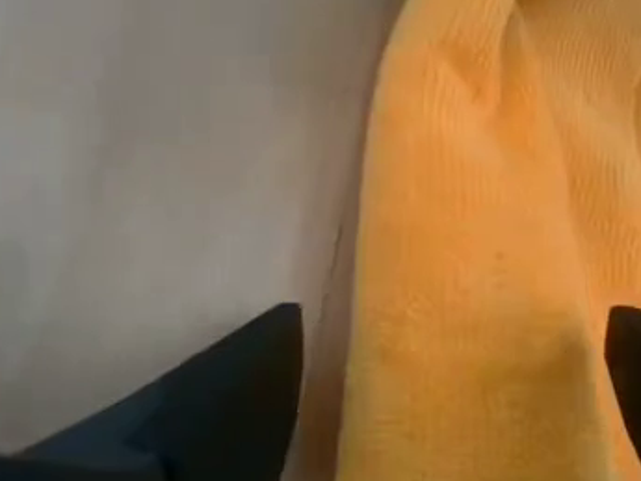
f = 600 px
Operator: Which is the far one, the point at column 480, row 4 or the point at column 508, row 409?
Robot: The point at column 480, row 4.
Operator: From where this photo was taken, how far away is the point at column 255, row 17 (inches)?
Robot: ~5.1in.
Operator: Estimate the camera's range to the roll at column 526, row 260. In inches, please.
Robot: ~4.6in.
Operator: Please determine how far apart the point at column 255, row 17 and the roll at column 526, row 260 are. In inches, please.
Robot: ~3.0in.
